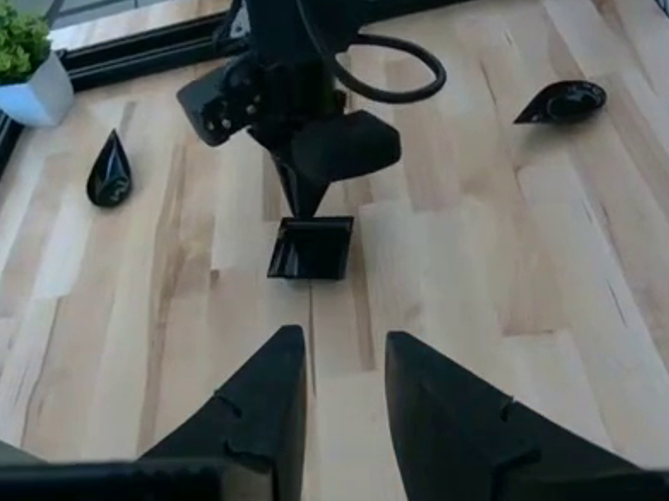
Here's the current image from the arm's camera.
**Within 1.6 inches, is the end effector aimed at the small black square plate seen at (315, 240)? Write 1 for yes and 0 for no.**
0

**Report the distance the small black square plate lies ahead of the fingertips along the gripper's heading. (in inches)**
13.0

